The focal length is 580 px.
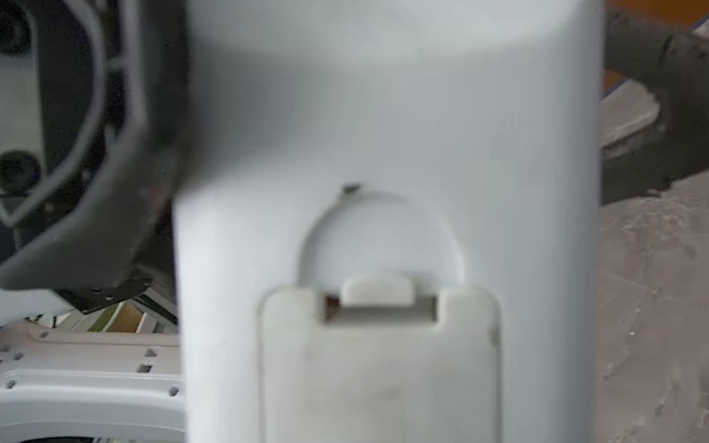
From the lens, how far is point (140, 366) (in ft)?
1.079

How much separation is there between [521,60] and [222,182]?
30 millimetres

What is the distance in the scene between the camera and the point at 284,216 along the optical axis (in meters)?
0.057

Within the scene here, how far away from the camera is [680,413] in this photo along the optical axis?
302mm

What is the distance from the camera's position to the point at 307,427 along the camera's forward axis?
0.058 meters

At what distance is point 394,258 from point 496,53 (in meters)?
0.021

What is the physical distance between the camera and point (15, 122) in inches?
4.11

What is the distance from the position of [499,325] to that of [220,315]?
2.7cm

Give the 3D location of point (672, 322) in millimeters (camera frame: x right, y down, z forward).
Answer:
(195, 58, 338)

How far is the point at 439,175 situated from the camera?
5.4cm

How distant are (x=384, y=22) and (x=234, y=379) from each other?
0.036 meters

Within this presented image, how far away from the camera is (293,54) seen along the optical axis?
0.055 m

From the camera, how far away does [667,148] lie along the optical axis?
89mm

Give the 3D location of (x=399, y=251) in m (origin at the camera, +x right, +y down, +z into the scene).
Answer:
(0.005, 0.003, 0.056)

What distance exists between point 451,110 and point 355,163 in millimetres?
10

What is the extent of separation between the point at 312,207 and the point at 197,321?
1.6 centimetres

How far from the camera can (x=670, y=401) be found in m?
0.310

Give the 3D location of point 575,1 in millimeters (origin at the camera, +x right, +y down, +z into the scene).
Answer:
(21, -19, 52)
